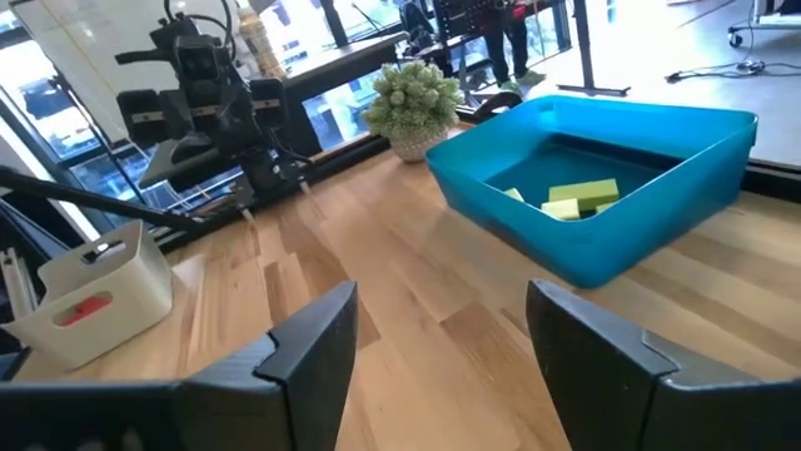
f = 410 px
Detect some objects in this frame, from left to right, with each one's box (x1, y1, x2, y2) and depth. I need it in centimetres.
- white plastic basket: [1, 220, 173, 370], 43.7 cm
- red object: [58, 294, 111, 327], 43.2 cm
- potted green plant: [363, 61, 462, 162], 57.6 cm
- blue plastic bin: [427, 96, 757, 288], 27.7 cm
- yellow-green block: [541, 199, 581, 220], 34.5 cm
- yellow-green block: [549, 179, 620, 210], 37.5 cm

